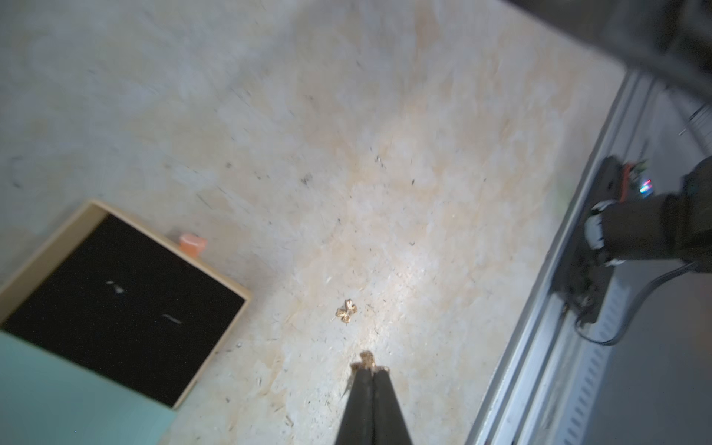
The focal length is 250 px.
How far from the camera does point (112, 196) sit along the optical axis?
148 mm

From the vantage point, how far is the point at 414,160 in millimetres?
224

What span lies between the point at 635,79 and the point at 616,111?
0.081 meters

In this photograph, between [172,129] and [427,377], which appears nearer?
[172,129]

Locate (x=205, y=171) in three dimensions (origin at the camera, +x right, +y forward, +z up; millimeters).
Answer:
(-106, 166, 40)

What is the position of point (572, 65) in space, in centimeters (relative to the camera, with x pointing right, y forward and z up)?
(27.0, 32.4, 20.8)

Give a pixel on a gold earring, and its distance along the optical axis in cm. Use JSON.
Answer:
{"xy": [366, 358], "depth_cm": 18.6}

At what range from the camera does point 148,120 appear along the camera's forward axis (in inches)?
6.21

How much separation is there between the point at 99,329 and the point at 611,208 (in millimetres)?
425

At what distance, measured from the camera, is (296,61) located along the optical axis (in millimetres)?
194

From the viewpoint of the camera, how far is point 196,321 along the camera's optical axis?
0.135 m

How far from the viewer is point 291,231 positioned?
18.1cm

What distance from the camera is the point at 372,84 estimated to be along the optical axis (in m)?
0.216

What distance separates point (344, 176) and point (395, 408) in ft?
0.519

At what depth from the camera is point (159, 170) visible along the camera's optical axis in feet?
0.516

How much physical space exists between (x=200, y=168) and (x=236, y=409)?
14.9cm

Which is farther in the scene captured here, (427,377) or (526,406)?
(526,406)

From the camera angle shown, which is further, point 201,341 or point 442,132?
point 442,132
